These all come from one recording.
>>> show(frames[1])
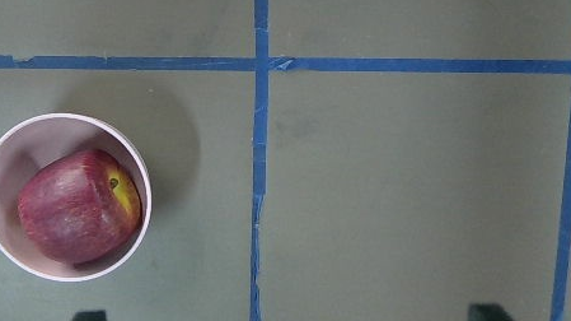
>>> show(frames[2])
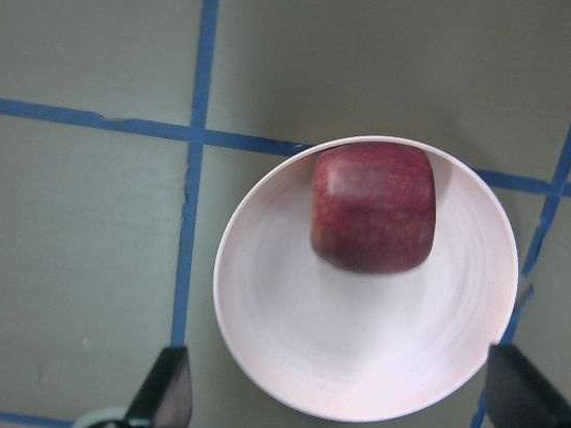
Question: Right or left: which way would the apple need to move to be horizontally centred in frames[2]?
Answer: left

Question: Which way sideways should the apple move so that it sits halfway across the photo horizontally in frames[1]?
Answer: right

